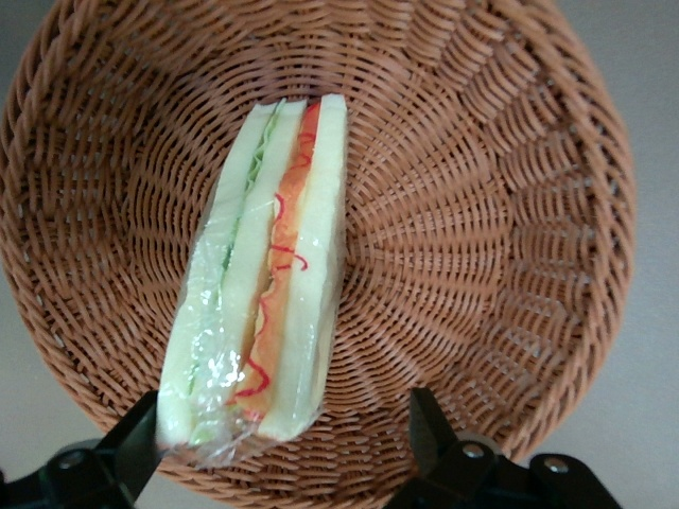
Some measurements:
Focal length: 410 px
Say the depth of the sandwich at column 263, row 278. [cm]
14
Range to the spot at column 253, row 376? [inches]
5
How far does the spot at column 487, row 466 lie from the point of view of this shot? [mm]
95
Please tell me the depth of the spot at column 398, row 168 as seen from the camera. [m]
0.21
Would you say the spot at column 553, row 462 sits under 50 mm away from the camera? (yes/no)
no
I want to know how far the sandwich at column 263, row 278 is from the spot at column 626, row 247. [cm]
15
